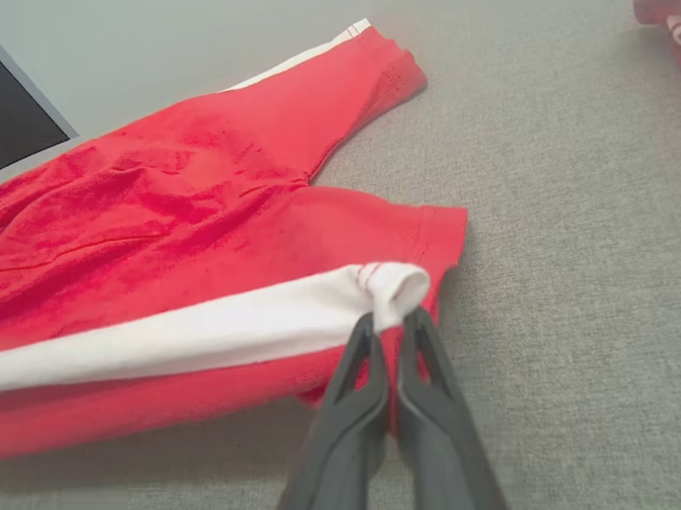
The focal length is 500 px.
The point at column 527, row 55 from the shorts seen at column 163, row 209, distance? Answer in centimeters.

Roughly 21.8 cm.

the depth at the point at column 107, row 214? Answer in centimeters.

Roughly 30.0 cm.

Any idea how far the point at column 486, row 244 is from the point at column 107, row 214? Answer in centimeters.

Roughly 22.0 cm.

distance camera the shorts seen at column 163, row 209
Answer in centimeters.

Roughly 28.5 cm.

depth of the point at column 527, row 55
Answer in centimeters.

Roughly 27.3 cm.

